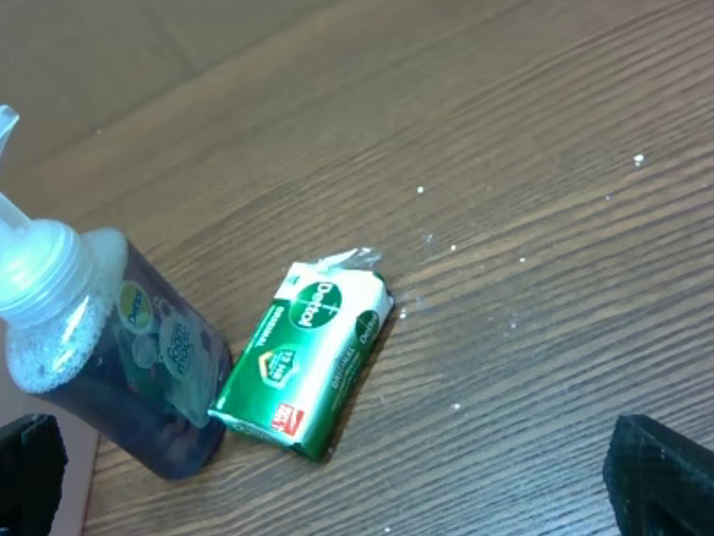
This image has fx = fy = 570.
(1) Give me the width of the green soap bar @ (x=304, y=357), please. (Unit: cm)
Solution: 5.5 centimeters
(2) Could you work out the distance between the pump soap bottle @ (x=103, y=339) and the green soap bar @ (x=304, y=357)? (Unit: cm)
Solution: 8.5 centimeters
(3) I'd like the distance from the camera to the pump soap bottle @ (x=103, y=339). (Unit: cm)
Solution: 21.9 centimeters
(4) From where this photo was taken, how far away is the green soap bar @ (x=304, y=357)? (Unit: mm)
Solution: 254 millimeters
